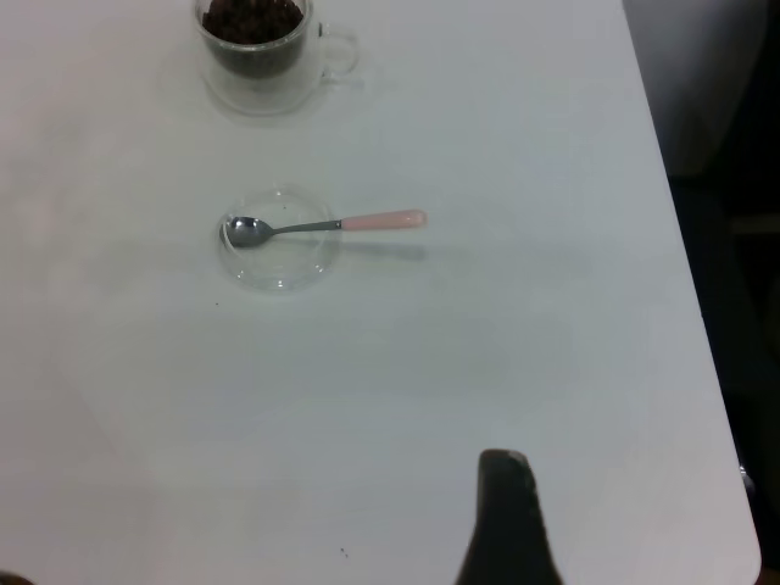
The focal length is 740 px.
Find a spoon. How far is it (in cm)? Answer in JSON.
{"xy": [248, 232], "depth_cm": 52.3}
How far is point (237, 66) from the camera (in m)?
0.55
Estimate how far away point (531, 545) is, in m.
0.09
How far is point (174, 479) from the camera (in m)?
0.45
